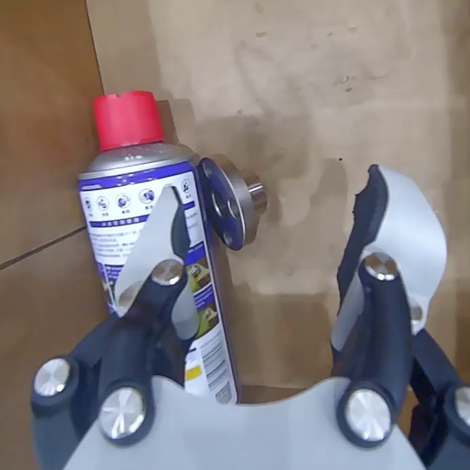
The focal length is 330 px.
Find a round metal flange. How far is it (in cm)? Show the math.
Location: (236, 199)
Opposite edges: (228, 159), (244, 245)
Size in the image = sqrt((244 - 228)^2 + (245 - 159)^2) = 87 px
Physical size ≈ 4.5 cm
Depth = focal length * physical size / size in the image = 330 * 4.5 / 87 = 17.1 cm
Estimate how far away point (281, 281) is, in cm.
21.4
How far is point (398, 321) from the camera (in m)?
0.072
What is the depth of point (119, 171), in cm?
15.1
